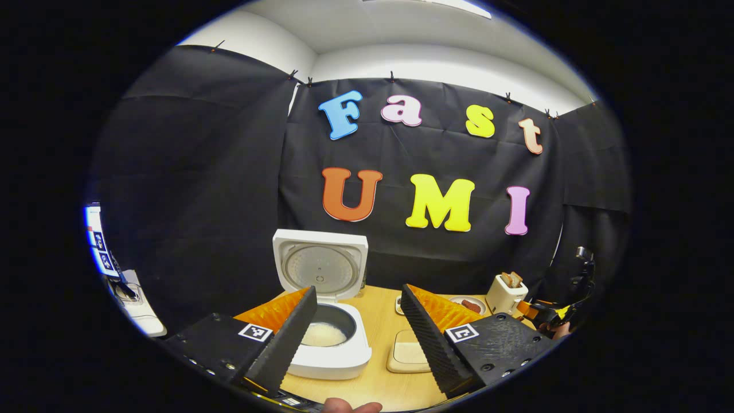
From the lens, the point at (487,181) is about 77.8 centimeters away.
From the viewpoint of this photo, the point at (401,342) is 41.5 centimeters away.
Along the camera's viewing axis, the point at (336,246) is 39.6 centimeters out.
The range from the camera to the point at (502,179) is 75.1 centimeters.
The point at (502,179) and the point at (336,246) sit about 89.3 centimeters from each other.
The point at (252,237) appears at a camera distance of 79.1 centimeters.
